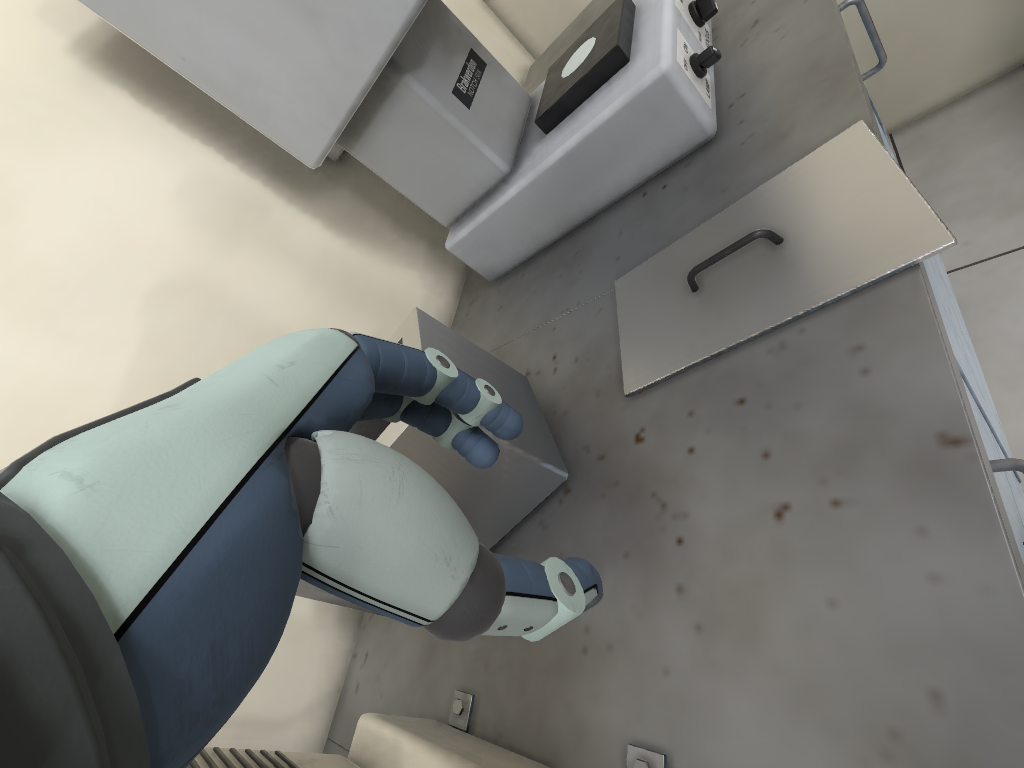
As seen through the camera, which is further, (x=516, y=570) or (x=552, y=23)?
(x=552, y=23)

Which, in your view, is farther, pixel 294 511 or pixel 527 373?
pixel 527 373

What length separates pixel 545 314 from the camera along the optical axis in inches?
26.21

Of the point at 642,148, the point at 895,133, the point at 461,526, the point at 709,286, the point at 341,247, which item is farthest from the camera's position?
the point at 895,133

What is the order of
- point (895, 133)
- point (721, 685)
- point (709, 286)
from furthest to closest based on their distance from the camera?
point (895, 133)
point (709, 286)
point (721, 685)

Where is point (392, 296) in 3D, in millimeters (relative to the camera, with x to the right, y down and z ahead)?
(-208, -152, 837)

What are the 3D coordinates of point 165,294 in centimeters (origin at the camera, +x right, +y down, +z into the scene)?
(-43.8, -11.3, 60.7)

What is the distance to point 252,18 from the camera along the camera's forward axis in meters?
0.51

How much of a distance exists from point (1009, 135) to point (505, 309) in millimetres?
1346

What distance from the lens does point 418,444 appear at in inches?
15.90

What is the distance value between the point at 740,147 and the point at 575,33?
0.89 m

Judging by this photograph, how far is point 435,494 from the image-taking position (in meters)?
0.09

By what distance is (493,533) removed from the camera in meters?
0.49

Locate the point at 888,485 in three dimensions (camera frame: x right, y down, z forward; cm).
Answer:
(22.1, 6.0, 28.3)

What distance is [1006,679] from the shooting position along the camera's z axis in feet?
0.71

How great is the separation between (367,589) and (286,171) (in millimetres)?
851

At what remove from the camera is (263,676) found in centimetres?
56.8

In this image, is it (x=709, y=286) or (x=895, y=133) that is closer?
(x=709, y=286)

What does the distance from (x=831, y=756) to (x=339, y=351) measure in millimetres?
317

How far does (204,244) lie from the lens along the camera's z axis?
2.146ft

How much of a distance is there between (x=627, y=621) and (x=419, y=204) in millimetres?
664

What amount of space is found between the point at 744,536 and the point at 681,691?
0.11 meters

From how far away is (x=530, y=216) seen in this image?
0.70 m
